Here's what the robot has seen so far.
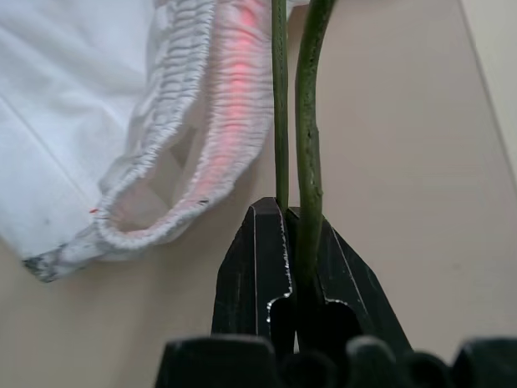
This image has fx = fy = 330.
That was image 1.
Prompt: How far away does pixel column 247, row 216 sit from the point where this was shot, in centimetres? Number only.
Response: 7.8

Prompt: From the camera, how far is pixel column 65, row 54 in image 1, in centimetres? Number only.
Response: 16.0

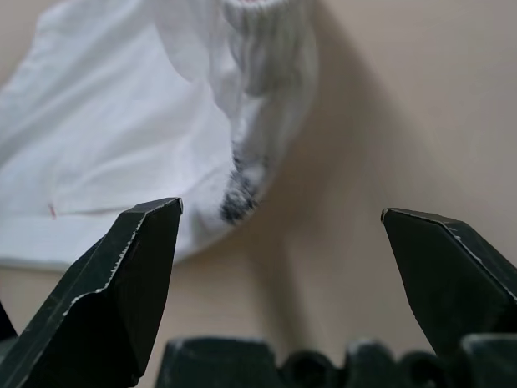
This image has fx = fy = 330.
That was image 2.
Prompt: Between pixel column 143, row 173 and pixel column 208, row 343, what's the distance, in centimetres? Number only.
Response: 15.3

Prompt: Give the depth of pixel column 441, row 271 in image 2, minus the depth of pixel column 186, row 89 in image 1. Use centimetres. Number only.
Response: -4.7

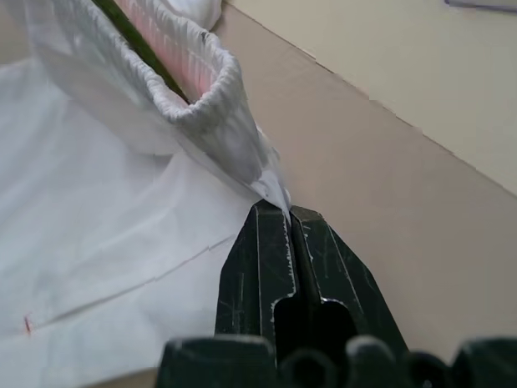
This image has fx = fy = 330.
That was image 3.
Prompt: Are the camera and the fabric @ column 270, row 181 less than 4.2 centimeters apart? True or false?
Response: False

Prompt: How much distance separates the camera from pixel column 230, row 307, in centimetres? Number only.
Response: 5.8

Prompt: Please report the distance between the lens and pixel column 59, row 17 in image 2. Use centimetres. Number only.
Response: 29.6

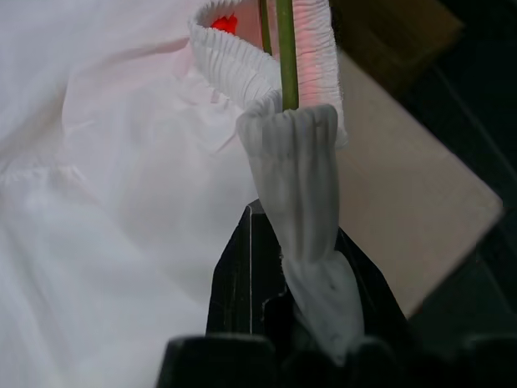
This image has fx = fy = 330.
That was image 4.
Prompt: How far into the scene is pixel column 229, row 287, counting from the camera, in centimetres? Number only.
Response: 6.4

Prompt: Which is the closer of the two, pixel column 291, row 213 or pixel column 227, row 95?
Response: pixel column 291, row 213

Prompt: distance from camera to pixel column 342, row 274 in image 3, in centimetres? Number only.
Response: 6.4

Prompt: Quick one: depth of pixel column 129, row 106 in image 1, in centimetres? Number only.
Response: 16.1

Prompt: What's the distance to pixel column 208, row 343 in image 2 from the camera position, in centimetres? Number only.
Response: 5.3

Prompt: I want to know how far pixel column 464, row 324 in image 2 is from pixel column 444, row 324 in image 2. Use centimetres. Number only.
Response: 0.6

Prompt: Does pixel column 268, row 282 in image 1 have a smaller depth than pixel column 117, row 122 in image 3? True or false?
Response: True

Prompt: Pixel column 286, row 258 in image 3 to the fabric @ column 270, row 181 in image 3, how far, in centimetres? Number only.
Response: 2.5

